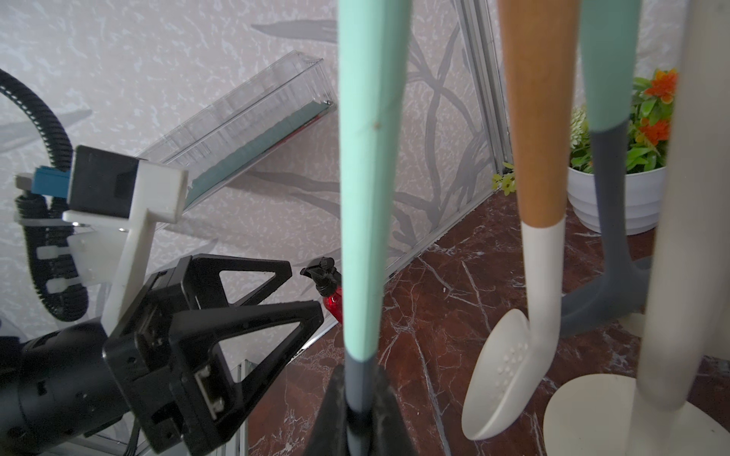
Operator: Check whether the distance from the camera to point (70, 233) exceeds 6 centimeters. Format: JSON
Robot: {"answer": true}
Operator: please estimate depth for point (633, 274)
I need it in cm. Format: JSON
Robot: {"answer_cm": 15.7}
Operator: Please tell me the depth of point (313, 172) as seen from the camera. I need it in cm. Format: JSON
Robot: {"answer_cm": 47.1}
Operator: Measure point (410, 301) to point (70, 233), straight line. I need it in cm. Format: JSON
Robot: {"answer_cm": 42.8}
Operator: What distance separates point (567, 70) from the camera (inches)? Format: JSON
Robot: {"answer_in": 2.7}
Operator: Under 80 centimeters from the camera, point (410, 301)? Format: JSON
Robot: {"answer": true}
